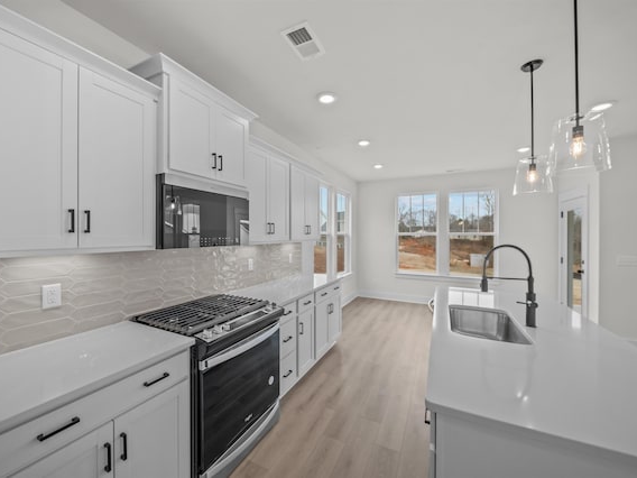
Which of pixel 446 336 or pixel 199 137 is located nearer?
pixel 446 336

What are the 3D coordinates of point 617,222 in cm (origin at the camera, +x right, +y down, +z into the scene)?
(383, -21, 379)

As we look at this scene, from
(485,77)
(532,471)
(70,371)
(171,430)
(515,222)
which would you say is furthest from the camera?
(515,222)

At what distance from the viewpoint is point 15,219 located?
110cm

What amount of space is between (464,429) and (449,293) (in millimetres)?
1907

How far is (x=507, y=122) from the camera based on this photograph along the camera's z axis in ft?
10.5

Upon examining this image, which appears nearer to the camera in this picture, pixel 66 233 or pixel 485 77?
pixel 66 233

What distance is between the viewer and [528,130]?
3.44 m

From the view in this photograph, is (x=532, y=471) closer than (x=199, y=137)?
Yes

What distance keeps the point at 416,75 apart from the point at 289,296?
2108mm

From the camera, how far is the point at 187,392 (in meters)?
1.50

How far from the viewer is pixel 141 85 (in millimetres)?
1562

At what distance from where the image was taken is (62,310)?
146 cm

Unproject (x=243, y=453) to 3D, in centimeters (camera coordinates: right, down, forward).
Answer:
(-50, 143, 186)

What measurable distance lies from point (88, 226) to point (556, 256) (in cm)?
659

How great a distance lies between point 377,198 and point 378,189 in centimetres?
20

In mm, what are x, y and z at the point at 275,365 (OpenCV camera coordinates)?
(-341, 978, 2177)

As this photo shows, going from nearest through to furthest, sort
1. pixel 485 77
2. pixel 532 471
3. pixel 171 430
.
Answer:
pixel 532 471 < pixel 171 430 < pixel 485 77

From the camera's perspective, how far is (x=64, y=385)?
3.44ft

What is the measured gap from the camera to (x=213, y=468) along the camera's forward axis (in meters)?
1.59

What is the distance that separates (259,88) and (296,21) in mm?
818

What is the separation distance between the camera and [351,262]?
6247 mm

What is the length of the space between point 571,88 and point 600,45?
0.58 meters
